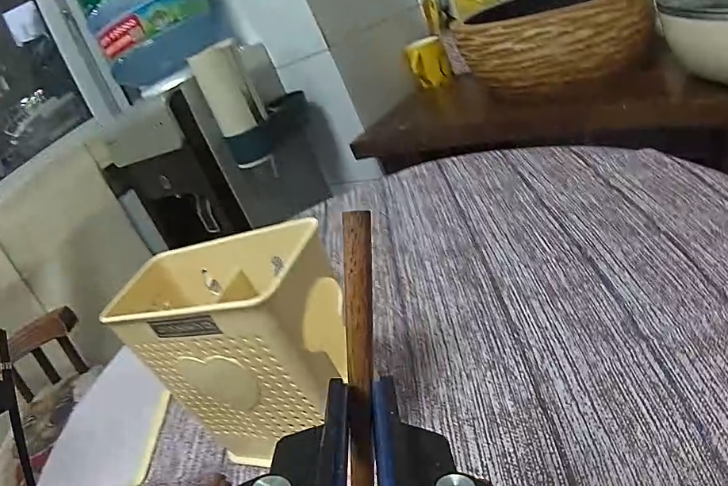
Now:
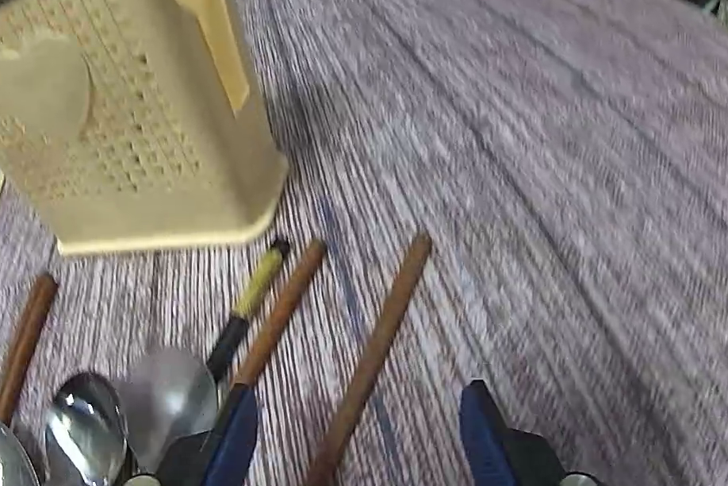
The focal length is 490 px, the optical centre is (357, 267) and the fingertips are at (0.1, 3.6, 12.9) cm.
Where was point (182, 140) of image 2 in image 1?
[320, 420]
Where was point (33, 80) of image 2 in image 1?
[214, 377]
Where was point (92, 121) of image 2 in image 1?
[257, 404]
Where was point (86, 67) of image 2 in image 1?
[253, 379]
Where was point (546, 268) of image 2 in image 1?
out of view
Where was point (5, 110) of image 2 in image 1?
[192, 383]
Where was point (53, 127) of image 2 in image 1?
[228, 401]
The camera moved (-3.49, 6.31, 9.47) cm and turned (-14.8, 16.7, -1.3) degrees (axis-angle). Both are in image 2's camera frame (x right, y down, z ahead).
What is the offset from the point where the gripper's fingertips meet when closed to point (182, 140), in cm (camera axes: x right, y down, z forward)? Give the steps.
Match in image 1: (320, 420)
Lens distortion: too large to triangulate
Depth by eye ≈ 17.0 cm
Right of the camera ≈ -6.6 cm
Down from the camera ≈ -4.8 cm
From the fingertips = (right, down, depth) - fingertips = (-6.6, -4.8, 17.0) - (0.1, 3.6, 12.9) = (-6.7, -8.4, 4.1) cm
Would the fingertips close on that exact spot? no
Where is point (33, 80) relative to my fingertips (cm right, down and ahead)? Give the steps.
Match in image 1: (214, 377)
Lens distortion: too large to triangulate
Depth by eye ≈ 14.4 cm
Right of the camera ≈ -12.2 cm
Down from the camera ≈ -7.0 cm
From the fingertips = (right, down, depth) - fingertips = (-12.2, -7.0, 14.4) - (0.1, 3.6, 12.9) = (-12.3, -10.6, 1.5) cm
Would the fingertips close on that exact spot? no
